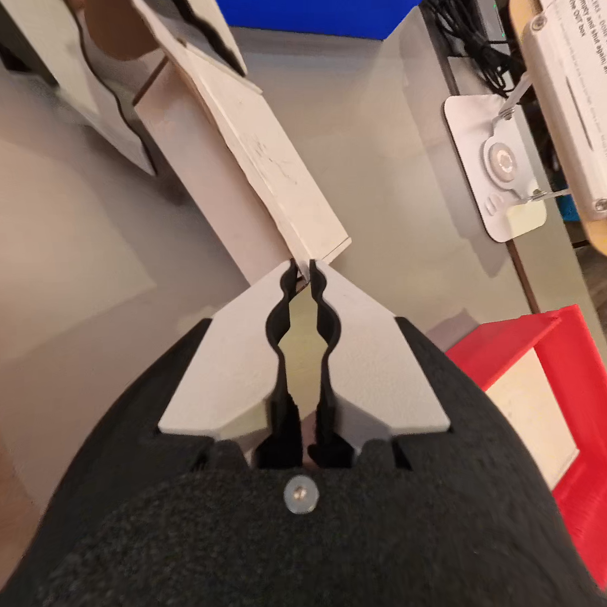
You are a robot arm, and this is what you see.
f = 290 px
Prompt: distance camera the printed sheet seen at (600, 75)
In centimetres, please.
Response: It's roughly 27.3 centimetres from the lens.

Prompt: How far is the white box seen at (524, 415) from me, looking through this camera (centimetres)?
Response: Approximately 31.8 centimetres.

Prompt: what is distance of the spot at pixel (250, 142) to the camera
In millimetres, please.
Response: Roughly 173 millimetres.

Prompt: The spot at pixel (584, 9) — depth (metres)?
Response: That's 0.267 metres.

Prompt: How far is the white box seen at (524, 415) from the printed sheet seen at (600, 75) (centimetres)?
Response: ~34.9 centimetres

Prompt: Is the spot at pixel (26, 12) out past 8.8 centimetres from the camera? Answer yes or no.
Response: yes

